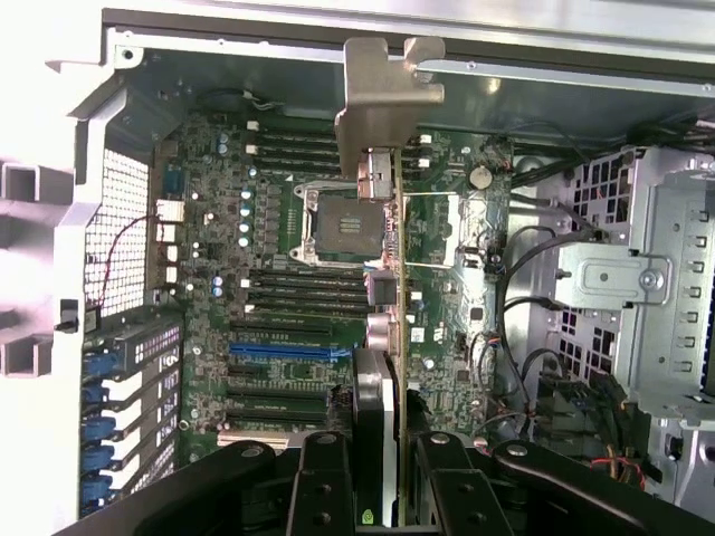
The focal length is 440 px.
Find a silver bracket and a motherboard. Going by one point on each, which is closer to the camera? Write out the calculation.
Silver bracket: at (599, 276), depth ≈ 32.0 cm
Motherboard: at (282, 246), depth ≈ 39.0 cm
Comparison: 32.0 < 39.0
Closer: silver bracket
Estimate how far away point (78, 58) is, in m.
0.233
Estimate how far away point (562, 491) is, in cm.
9.1
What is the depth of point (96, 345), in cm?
27.5
